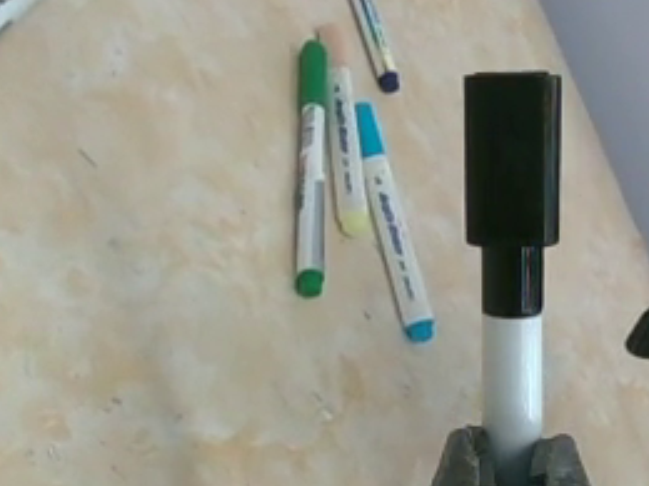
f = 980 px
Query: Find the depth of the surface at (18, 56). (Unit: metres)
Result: Seen from the camera, the surface at (18, 56) lies at a depth of 0.341 metres.
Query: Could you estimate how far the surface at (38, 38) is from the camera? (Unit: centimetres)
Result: The surface at (38, 38) sits 35.2 centimetres from the camera.
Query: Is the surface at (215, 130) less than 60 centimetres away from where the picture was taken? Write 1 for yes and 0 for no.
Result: 1
